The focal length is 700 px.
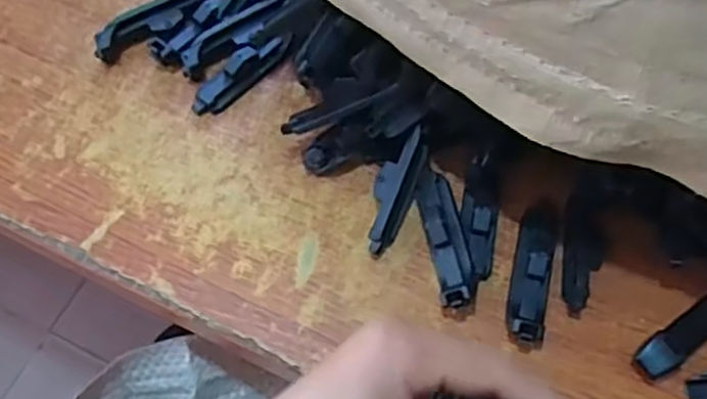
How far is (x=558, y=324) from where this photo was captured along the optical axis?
0.335m

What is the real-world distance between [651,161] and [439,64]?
0.094 metres

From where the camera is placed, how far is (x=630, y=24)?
231mm

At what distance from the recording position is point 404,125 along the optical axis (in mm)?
345

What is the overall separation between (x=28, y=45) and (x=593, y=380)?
34.6cm

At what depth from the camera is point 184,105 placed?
38.1 cm

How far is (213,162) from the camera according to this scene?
36.7 centimetres

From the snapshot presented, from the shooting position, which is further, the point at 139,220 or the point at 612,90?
the point at 139,220

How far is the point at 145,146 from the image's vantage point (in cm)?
37.0

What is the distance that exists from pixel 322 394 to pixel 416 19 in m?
0.155

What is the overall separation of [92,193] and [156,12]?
0.110 metres

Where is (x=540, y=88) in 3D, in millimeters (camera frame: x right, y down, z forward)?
(72, -43, 268)

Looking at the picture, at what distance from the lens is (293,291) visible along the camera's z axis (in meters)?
0.338

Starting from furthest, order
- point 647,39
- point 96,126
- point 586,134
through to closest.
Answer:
1. point 96,126
2. point 586,134
3. point 647,39

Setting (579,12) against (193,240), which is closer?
(579,12)

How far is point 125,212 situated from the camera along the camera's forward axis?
353 mm

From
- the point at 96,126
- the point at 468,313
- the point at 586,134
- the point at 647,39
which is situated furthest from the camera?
the point at 96,126

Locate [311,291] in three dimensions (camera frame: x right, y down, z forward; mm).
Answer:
(-21, 44, 338)

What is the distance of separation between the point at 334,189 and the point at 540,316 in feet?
0.395

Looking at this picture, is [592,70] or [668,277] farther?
[668,277]

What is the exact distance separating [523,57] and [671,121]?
0.189 ft

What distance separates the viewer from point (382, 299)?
0.339 metres

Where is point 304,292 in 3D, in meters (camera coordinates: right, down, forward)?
(-0.023, 0.045, 0.338)
